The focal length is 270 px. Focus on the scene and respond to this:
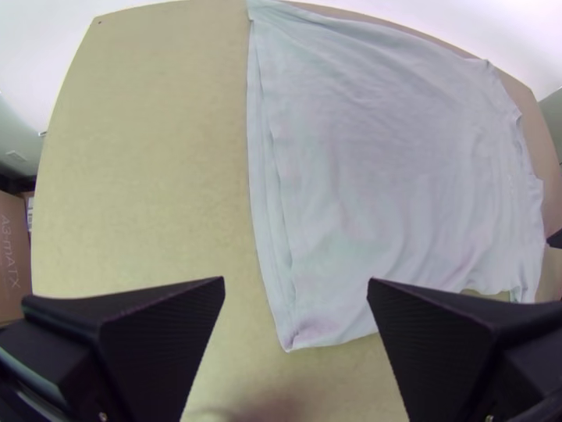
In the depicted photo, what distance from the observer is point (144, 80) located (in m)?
0.306

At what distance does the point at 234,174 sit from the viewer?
300 millimetres

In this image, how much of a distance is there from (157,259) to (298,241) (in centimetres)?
15.7

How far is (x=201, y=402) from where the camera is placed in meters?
0.238

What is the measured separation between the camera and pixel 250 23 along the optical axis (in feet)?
1.165

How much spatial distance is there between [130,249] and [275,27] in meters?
0.382

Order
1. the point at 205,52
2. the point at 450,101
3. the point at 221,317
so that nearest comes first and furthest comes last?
1. the point at 221,317
2. the point at 205,52
3. the point at 450,101

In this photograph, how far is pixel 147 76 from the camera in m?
0.308

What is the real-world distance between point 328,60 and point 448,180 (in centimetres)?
26.0

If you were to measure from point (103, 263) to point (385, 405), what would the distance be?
39.2cm

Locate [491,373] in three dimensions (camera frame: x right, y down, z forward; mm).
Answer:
(43, 34, 35)

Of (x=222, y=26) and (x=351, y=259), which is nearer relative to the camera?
(x=351, y=259)

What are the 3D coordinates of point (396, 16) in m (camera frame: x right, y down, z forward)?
(0.236, -0.419, 0.424)

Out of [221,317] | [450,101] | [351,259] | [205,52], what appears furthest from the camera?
[450,101]

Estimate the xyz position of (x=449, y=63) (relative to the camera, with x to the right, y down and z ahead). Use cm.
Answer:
(35.7, -32.1, 43.1)

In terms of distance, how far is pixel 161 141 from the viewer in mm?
294

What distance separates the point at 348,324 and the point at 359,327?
1.5 centimetres

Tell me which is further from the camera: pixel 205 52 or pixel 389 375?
pixel 205 52

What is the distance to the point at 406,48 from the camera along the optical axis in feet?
1.342

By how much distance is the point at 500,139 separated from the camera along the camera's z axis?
1.353ft

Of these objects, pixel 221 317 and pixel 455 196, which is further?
pixel 455 196

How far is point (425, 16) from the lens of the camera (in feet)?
1.352

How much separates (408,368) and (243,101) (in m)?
0.329
